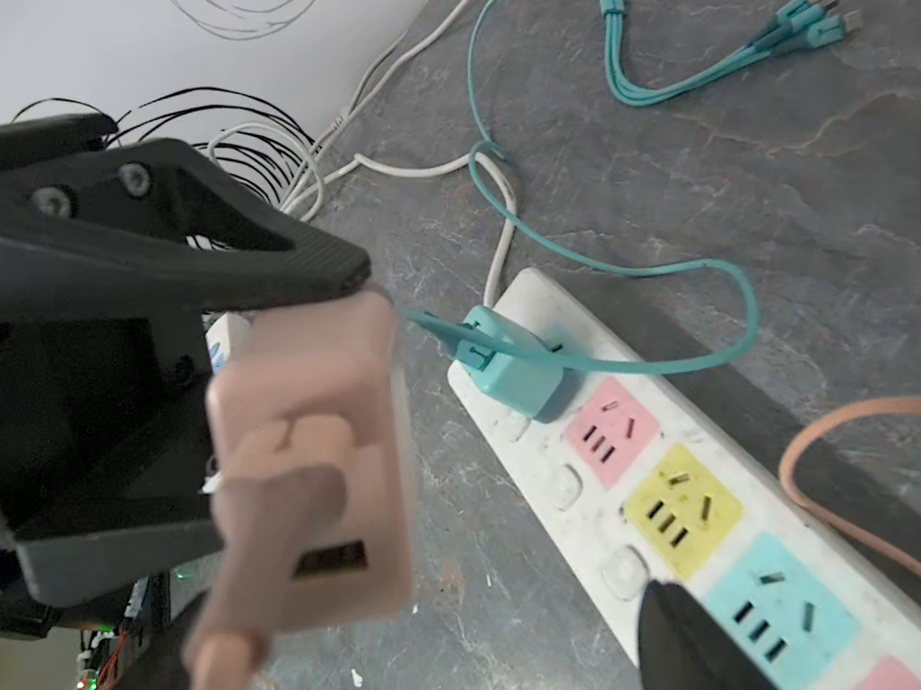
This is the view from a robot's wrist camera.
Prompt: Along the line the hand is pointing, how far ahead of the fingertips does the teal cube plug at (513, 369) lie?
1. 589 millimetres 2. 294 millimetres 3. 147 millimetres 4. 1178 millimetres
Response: 3

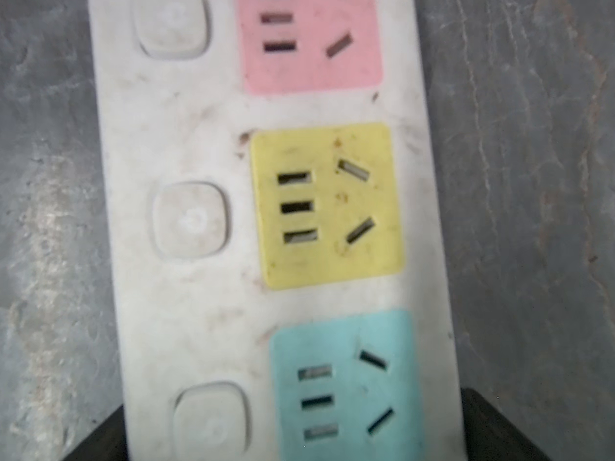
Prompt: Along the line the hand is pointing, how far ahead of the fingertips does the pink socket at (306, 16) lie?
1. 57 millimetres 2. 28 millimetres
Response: 2

